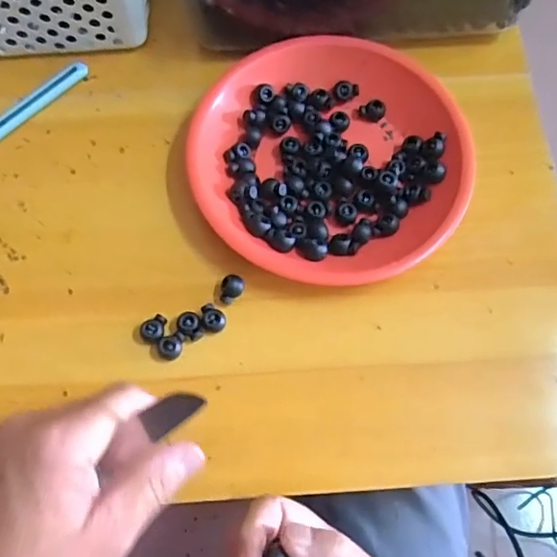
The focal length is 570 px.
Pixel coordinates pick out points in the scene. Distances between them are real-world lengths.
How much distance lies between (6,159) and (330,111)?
24.4 centimetres

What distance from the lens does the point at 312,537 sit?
0.287m

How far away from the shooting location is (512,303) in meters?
0.385

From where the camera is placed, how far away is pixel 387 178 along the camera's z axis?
39.4 centimetres

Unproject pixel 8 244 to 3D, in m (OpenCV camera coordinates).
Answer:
(-0.189, -0.024, 0.396)

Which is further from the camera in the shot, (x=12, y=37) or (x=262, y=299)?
(x=12, y=37)

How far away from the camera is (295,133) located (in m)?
0.428

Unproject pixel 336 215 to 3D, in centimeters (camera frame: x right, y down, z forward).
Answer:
(4.1, -4.5, 40.1)

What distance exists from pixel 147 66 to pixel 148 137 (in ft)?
0.224

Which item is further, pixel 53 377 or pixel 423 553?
pixel 423 553

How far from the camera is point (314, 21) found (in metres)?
0.428

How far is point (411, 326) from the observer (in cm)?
37.9

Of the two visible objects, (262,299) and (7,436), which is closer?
(7,436)

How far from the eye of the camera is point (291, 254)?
38.4cm

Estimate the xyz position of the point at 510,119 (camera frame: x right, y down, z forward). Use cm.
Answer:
(17.8, -12.2, 43.3)

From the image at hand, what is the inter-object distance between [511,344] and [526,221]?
9.4cm

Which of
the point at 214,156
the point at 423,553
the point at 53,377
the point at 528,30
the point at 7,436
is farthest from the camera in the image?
the point at 528,30

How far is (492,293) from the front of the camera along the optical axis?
0.389 m

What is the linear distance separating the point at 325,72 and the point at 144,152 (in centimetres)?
15.1

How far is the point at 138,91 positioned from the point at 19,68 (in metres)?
0.096

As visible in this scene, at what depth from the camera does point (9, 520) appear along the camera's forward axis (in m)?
0.237

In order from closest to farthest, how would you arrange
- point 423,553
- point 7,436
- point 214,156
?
1. point 7,436
2. point 214,156
3. point 423,553

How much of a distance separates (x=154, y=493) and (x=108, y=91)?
12.37 inches
